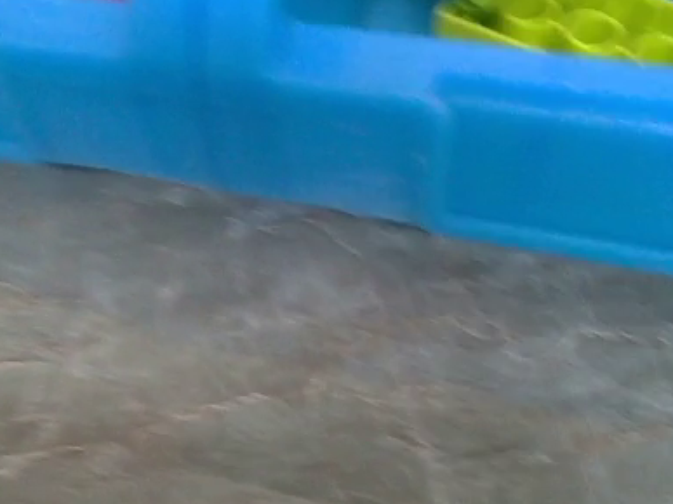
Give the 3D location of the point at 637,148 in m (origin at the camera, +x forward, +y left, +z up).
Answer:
(0.110, -0.046, 0.016)

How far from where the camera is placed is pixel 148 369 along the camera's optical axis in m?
0.142

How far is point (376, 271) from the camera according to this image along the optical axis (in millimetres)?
156

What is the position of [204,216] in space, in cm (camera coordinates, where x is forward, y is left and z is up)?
(16.6, 3.2, 0.9)

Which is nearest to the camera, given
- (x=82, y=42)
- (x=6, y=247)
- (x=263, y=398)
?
(x=82, y=42)

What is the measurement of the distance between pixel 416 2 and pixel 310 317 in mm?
103

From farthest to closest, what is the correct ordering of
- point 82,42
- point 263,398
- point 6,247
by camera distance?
point 6,247, point 263,398, point 82,42

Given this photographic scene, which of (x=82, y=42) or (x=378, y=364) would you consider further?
(x=378, y=364)

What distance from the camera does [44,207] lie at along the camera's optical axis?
0.168 m

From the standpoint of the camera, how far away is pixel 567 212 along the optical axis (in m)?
0.124

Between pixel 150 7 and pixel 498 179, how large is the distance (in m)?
0.065

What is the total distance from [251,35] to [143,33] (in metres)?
0.018

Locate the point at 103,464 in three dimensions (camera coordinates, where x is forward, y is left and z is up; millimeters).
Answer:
(130, 46, -42)

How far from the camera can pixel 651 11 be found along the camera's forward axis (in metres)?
0.163

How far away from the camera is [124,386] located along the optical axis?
14.0 cm

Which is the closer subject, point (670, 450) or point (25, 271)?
point (670, 450)

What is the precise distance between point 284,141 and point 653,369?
8.8 centimetres

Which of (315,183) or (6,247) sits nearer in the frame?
(315,183)

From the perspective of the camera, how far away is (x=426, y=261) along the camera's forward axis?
15.8 centimetres

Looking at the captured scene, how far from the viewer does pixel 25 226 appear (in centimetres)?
16.5

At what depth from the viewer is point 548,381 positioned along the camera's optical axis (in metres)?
0.141

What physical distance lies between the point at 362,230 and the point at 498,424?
0.179 ft

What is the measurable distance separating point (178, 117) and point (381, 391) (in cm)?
6.7
